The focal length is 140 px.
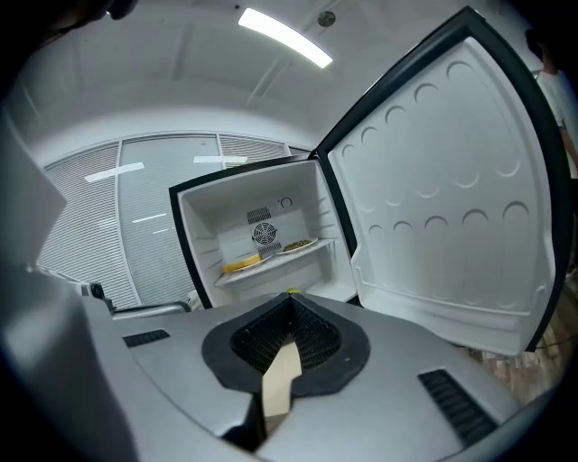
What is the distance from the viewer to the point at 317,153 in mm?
328

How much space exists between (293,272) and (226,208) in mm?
356

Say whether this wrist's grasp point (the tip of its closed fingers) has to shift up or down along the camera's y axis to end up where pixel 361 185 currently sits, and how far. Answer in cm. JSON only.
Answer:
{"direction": "up", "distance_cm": 14.1}

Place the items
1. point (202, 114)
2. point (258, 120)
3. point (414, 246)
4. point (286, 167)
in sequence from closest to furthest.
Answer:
1. point (414, 246)
2. point (286, 167)
3. point (202, 114)
4. point (258, 120)

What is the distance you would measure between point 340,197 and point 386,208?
0.114m

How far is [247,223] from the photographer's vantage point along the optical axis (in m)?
0.496

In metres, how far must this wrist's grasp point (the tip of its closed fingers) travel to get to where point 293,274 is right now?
0.441

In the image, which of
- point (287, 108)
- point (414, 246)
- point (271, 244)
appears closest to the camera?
point (414, 246)

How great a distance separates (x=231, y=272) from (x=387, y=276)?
38.8 cm

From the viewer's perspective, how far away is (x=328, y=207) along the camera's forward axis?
0.370 m

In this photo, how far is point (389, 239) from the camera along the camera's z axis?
0.230m

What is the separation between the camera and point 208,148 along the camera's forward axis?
4.231 feet

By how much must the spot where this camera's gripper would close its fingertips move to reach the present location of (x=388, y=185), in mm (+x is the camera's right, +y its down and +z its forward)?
(178, -128, 94)

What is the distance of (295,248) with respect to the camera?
40.9 cm

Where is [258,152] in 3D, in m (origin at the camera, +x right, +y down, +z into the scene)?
(-0.431, -1.046, 1.718)

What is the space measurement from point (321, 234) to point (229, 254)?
0.336 metres

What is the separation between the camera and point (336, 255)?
16.01 inches

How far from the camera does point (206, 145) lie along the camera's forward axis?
127.7 centimetres

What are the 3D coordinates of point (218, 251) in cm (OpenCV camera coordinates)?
(-24.3, 7.7, 42.6)

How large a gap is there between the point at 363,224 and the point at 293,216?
30.0 cm

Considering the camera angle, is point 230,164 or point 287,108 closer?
point 230,164

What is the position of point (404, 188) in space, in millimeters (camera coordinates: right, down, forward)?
(183, -65, 177)

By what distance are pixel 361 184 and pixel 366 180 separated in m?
0.013

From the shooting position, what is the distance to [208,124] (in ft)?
4.263

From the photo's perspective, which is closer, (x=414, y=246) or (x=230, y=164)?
(x=414, y=246)

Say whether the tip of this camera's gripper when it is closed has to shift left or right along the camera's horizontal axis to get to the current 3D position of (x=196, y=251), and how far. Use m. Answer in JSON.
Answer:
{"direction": "left", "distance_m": 0.207}
